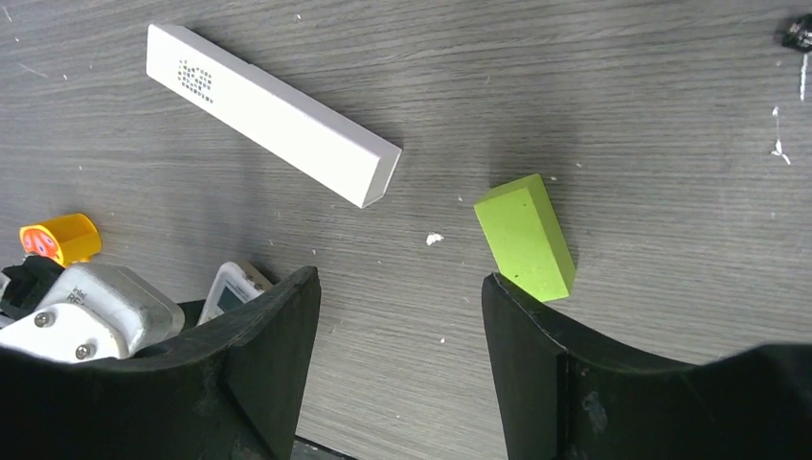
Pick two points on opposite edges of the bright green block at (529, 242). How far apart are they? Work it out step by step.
Actual size ~ 3.2 cm
Endpoints: (494, 256), (561, 230)
Size in pixels = sqrt((561 - 494)**2 + (256 - 230)**2) = 72 px
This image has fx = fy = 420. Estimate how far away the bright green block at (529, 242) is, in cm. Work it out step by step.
Depth = focal length * actual size / size in pixels = 420 * 3.2 / 72 = 18.7 cm
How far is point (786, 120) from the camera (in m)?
0.14
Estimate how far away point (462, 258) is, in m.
0.21
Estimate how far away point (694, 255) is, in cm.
16.8
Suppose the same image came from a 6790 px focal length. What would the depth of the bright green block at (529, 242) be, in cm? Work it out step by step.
Depth = focal length * actual size / size in pixels = 6790 * 3.2 / 72 = 301.8 cm
